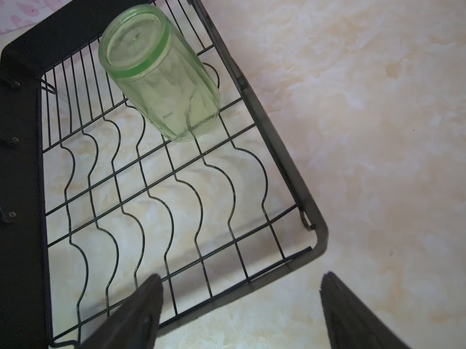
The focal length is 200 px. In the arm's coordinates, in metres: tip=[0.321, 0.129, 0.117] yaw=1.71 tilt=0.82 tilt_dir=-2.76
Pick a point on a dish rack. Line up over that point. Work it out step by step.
Dish rack: pixel (226, 179)
Where the gripper would land: (267, 265)
Gap right in the image ≈ -0.040 m
Gap up in the image ≈ 0.079 m
Image right, in the arm's axes = (cos(yaw), sin(yaw)) = (cos(1.71), sin(1.71)) = (-0.139, 0.990)
Image up, in the arm's axes = (-sin(yaw), cos(yaw)) = (-0.990, -0.139)
Move = gap right * image right + gap up * image up = -0.040 * (-0.139, 0.990) + 0.079 * (-0.990, -0.139) = (-0.073, -0.051) m
Goal = tip + move = (0.321, 0.129) + (-0.073, -0.051) = (0.248, 0.078) m
Distance to move = sqrt((-0.073)^2 + (-0.051)^2) = 0.089 m
Lined up to begin with (within 0.02 m)? 0.089 >= 0.02, so no
